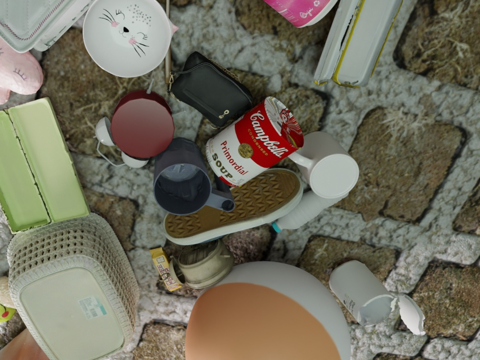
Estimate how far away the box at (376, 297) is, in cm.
82.0
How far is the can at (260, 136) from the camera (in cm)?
68.8
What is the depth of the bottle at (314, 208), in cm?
78.7
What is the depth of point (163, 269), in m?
0.830
